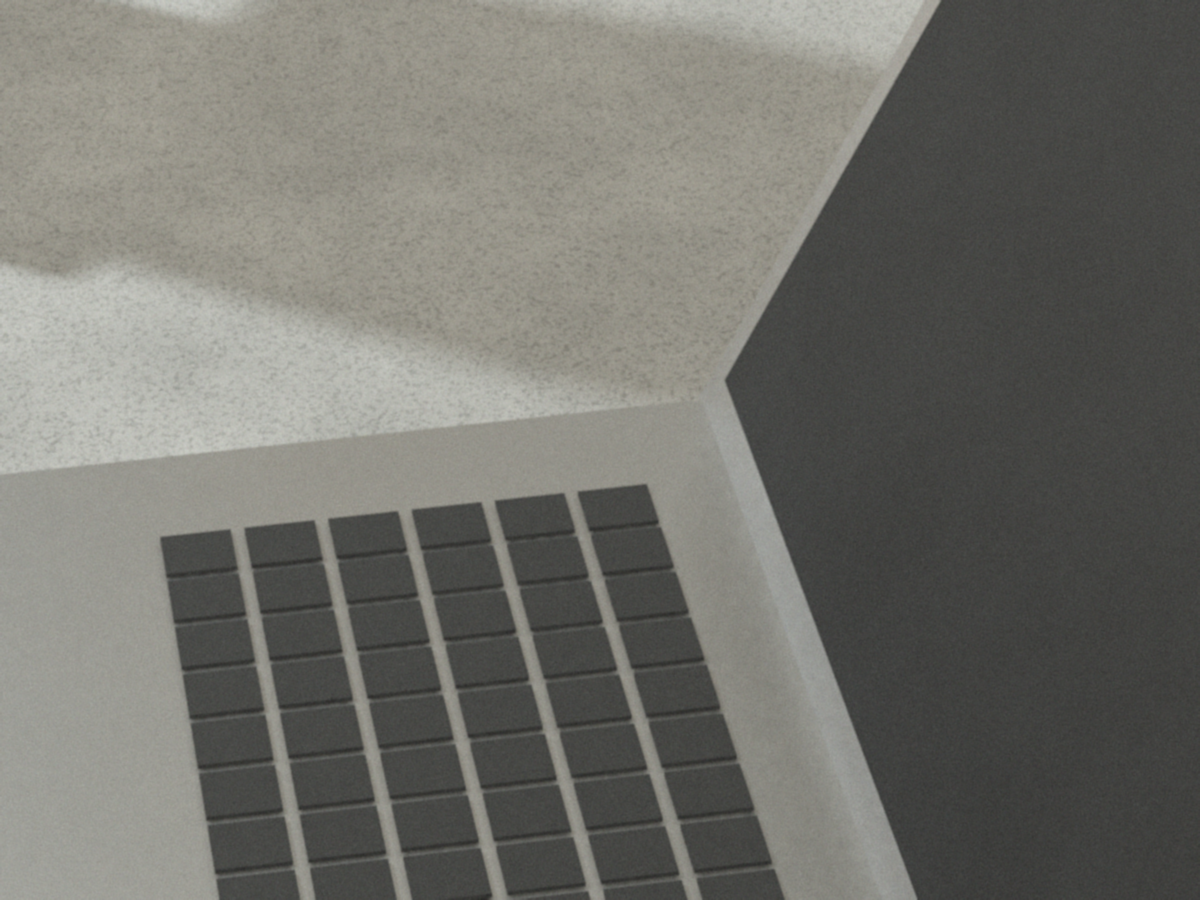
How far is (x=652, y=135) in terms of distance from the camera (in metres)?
1.29

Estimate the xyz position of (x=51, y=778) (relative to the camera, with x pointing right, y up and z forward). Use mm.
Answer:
(-114, -68, 1027)

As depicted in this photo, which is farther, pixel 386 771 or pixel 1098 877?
pixel 386 771

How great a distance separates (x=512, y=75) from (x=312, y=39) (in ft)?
0.20

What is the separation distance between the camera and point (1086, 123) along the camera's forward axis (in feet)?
3.32

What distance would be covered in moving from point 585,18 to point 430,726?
1.202ft

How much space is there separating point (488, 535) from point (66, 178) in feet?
0.76

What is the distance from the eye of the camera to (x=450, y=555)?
1095mm

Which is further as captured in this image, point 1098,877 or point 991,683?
point 991,683

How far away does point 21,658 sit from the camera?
1.07 metres

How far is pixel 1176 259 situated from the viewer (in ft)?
3.14

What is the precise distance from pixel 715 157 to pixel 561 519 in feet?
0.67

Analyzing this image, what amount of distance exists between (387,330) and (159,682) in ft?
0.58

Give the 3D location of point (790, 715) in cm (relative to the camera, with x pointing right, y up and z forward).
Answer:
(4.0, -5.6, 103.9)

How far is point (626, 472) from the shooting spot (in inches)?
44.32

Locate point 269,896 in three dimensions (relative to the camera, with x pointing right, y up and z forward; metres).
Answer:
(-0.066, -0.089, 0.987)

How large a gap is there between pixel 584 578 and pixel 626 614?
0.02 metres

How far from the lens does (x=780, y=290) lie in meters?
1.13

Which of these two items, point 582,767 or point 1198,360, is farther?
point 582,767

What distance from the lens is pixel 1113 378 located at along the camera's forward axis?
3.164 feet

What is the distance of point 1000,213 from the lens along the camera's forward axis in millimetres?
1037
